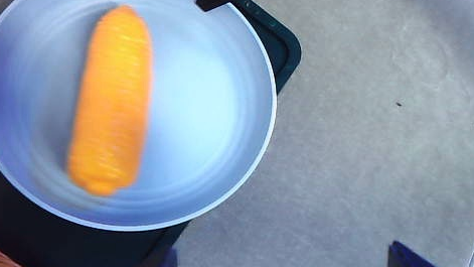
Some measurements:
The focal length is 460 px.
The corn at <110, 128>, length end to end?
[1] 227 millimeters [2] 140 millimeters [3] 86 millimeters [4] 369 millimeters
2
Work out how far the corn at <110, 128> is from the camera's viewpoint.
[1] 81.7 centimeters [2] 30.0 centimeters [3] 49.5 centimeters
2
